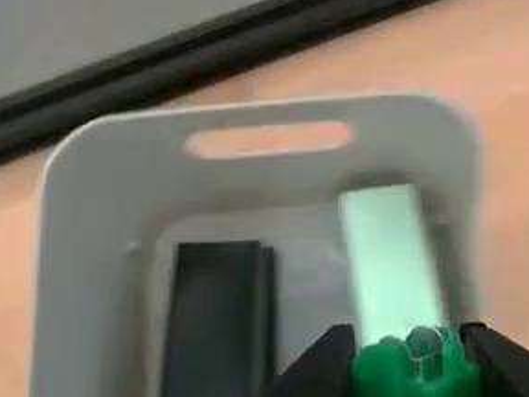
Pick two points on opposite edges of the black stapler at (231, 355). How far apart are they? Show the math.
Actual span ≈ 3.4 cm
Edge pixels: (164, 350), (268, 359)
Apparent span = √((268 - 164)² + (359 - 350)²) = 104 px
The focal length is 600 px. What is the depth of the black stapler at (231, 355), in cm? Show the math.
Distance from the camera = focal length · actual span / apparent span = 600 · 3.4 / 104 = 19.6 cm
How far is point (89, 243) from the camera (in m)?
0.180
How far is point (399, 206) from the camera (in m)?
0.205
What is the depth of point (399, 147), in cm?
20.0
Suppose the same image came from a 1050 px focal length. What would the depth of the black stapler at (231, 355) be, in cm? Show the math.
Distance from the camera = focal length · actual span / apparent span = 1050 · 3.4 / 104 = 34.3 cm
